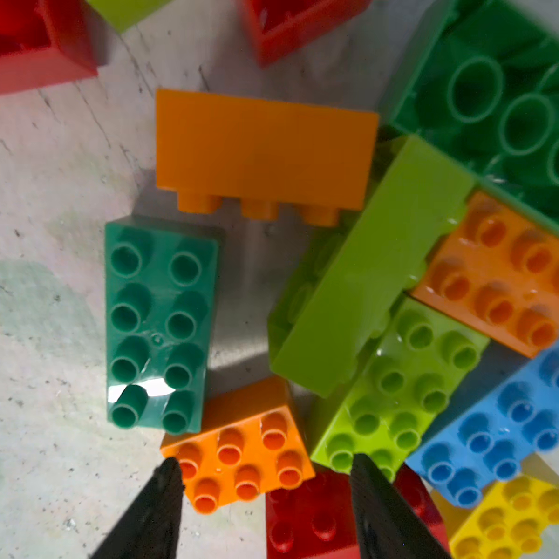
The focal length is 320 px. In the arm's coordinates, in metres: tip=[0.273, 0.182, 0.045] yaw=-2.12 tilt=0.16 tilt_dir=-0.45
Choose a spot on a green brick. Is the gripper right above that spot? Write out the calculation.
Green brick: pixel (159, 255)
Where the gripper would land: (261, 434)
Gap right in the image ~ -0.029 m
Gap up in the image ~ 0.059 m
Image right, in the arm's axes = (cos(yaw), sin(yaw)) = (cos(-2.12), sin(-2.12)) = (-0.522, -0.853)
Image up, in the arm's axes = (-sin(yaw), cos(yaw)) = (0.853, -0.522)
Move = gap right * image right + gap up * image up = -0.029 * (-0.522, -0.853) + 0.059 * (0.853, -0.522) = (0.065, -0.006) m
Target = tip + move = (0.273, 0.182) + (0.065, -0.006) = (0.338, 0.176) m
Length of the move = sqrt(0.065**2 + (-0.006)**2) = 0.065 m
Lined up (within 0.02 m)? 0.065 >= 0.02, so no
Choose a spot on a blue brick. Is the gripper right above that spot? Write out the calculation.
Blue brick: pixel (516, 400)
Where the gripper would land: (261, 434)
Gap right in the image ~ 0.082 m
Gap up in the image ~ 0.015 m
Image right, in the arm's axes = (cos(yaw), sin(yaw)) = (cos(-2.12), sin(-2.12)) = (-0.522, -0.853)
Image up, in the arm's axes = (-sin(yaw), cos(yaw)) = (0.853, -0.522)
Move = gap right * image right + gap up * image up = 0.082 * (-0.522, -0.853) + 0.015 * (0.853, -0.522) = (-0.030, -0.078) m
Target = tip + move = (0.273, 0.182) + (-0.030, -0.078) = (0.243, 0.104) m
Length of the move = sqrt((-0.030)**2 + (-0.078)**2) = 0.084 m
Lined up (within 0.02 m)? 0.084 >= 0.02, so no
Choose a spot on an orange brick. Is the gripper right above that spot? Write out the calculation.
Orange brick: pixel (246, 457)
Where the gripper would land: (261, 434)
Gap right in the image ~ -0.005 m
Gap up in the image ~ -0.010 m
Image right, in the arm's axes = (cos(yaw), sin(yaw)) = (cos(-2.12), sin(-2.12)) = (-0.522, -0.853)
Image up, in the arm's axes = (-sin(yaw), cos(yaw)) = (0.853, -0.522)
Move = gap right * image right + gap up * image up = -0.005 * (-0.522, -0.853) + (-0.010) * (0.853, -0.522) = (-0.006, 0.009) m
Target = tip + move = (0.273, 0.182) + (-0.006, 0.009) = (0.267, 0.191) m
Length of the move = sqrt((-0.006)**2 + 0.009**2) = 0.011 m
Lined up (within 0.02 m)? 0.011 < 0.02, so yes
